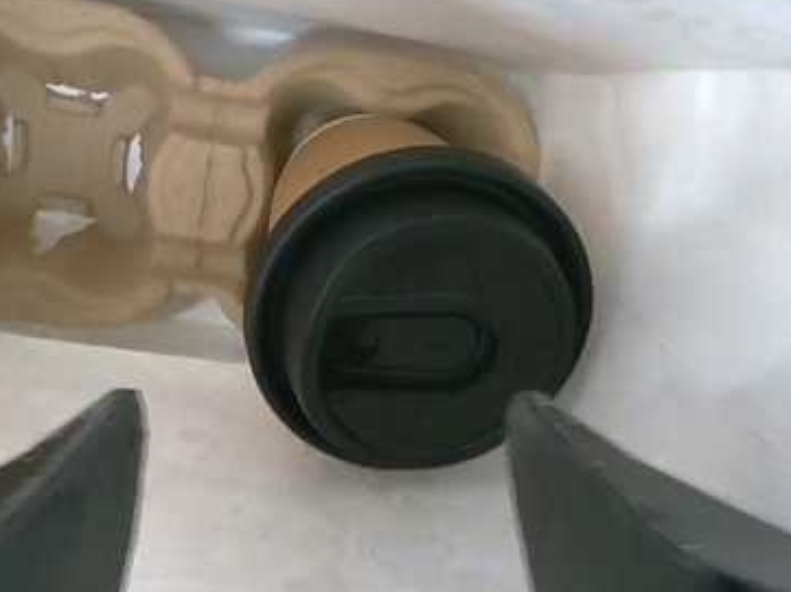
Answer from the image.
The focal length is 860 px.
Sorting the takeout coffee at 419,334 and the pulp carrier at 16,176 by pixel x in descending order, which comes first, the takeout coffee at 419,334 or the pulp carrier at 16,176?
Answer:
the takeout coffee
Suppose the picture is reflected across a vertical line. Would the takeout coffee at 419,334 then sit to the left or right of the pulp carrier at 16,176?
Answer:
left
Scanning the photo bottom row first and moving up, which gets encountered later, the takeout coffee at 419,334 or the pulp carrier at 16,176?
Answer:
the pulp carrier
